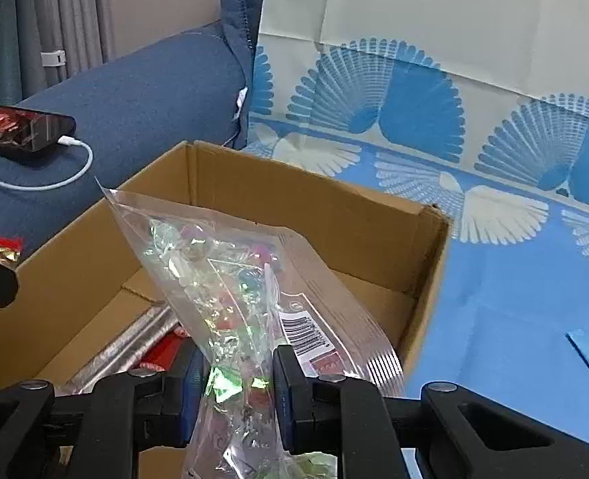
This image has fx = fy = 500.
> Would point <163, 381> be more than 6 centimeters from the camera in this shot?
yes
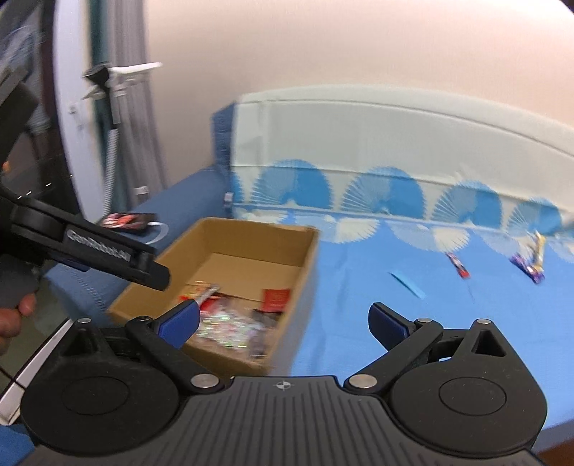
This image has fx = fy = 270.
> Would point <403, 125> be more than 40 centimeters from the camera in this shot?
yes
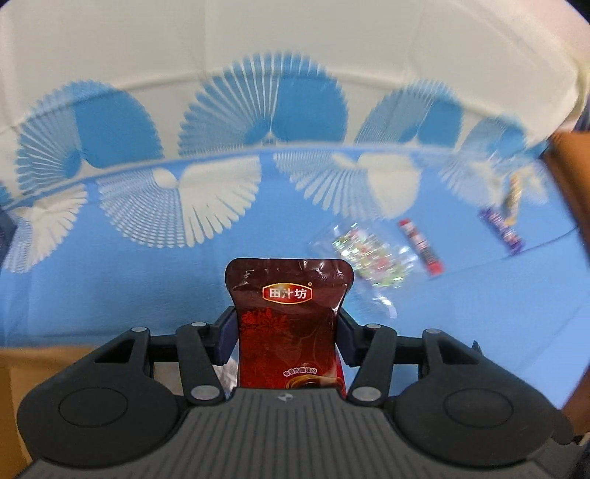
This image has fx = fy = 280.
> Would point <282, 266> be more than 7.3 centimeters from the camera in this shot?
yes
